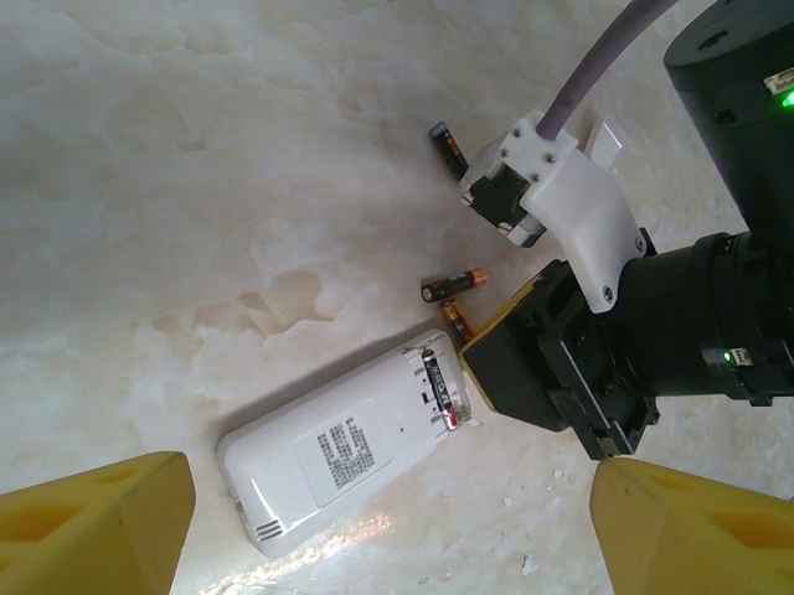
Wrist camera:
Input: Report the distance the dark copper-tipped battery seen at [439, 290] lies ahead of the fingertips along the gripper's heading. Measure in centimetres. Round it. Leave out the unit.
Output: 17
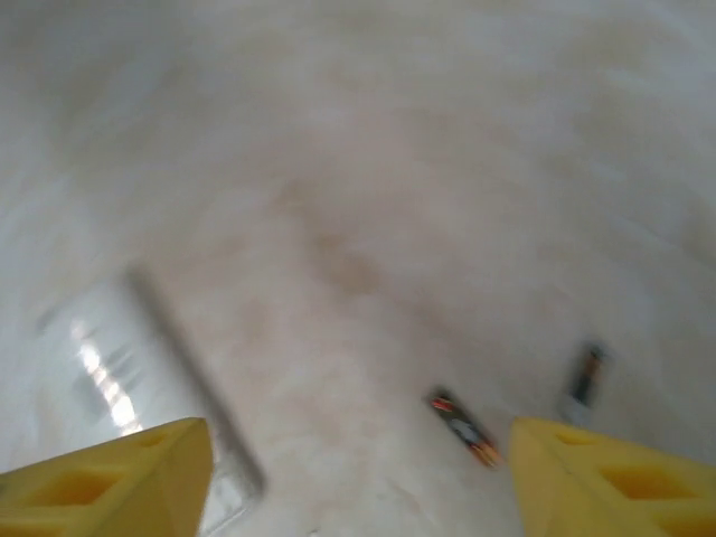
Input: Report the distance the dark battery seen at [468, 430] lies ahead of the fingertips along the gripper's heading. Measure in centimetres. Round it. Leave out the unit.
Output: 8
